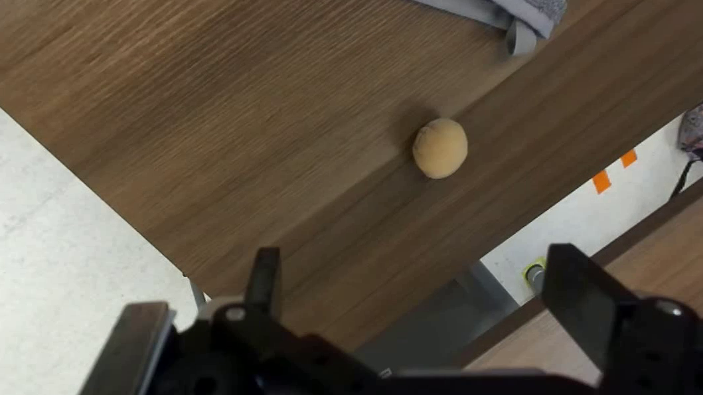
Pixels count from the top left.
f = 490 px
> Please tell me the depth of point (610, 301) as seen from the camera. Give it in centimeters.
12.8 cm.
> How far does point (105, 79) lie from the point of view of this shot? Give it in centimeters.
33.6 cm.
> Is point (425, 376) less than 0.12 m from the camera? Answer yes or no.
Yes.
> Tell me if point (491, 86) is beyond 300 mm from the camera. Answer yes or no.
Yes.
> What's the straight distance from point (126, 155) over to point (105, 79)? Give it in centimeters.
5.6 cm.
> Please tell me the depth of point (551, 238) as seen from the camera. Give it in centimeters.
210.4 cm.
